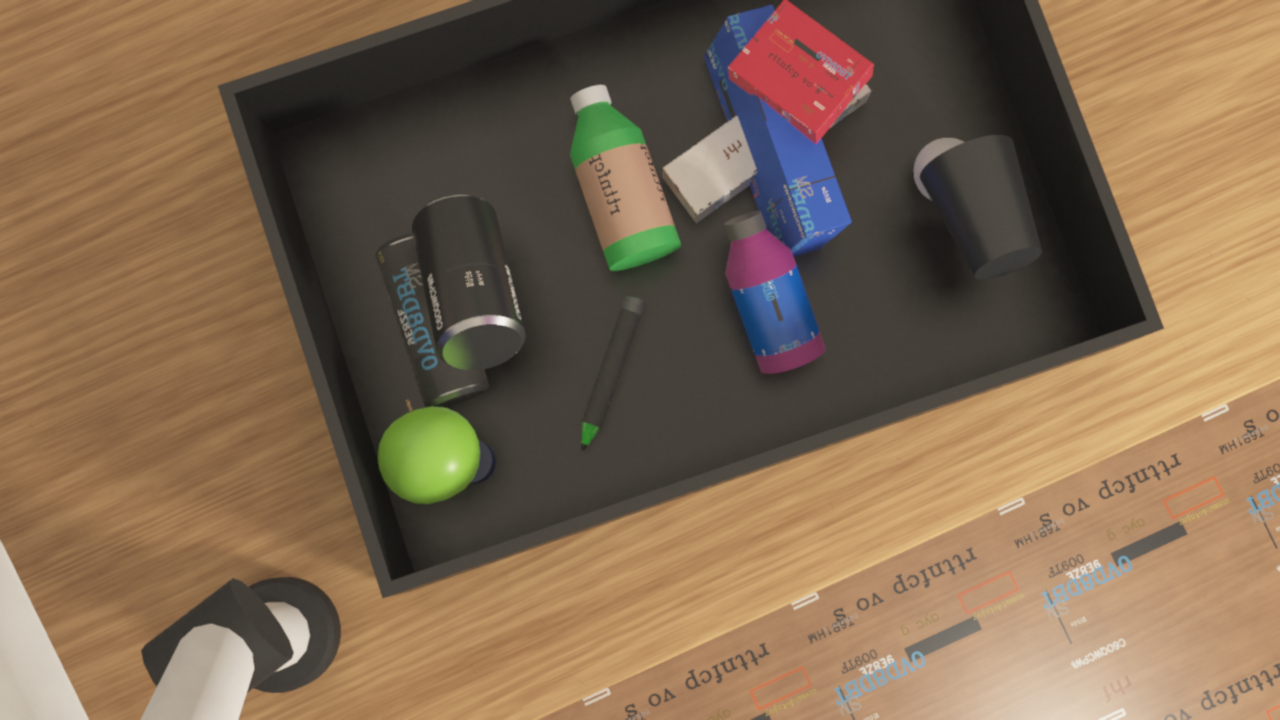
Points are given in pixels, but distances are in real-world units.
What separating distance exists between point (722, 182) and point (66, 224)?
53.6cm

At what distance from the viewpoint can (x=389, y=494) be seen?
1.246 meters

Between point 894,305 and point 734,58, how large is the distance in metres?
0.237

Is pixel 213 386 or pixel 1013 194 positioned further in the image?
pixel 213 386

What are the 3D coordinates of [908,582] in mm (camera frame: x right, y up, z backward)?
(319, -264, -1853)

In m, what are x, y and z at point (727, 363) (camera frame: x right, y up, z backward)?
(0.070, -0.003, -1.256)

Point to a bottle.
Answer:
(770, 297)

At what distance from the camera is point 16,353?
126.4 centimetres

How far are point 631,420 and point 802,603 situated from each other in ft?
2.220

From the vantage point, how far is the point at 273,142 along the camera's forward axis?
1271 millimetres

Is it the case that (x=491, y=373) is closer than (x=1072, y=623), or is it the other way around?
(x=491, y=373)

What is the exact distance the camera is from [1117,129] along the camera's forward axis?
127.7cm

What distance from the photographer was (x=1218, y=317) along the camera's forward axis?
4.132ft

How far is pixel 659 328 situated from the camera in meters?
1.259

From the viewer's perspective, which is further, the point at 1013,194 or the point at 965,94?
the point at 965,94

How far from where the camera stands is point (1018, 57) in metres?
1.222

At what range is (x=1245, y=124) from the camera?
127.7cm

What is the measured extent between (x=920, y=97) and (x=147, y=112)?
0.635 meters
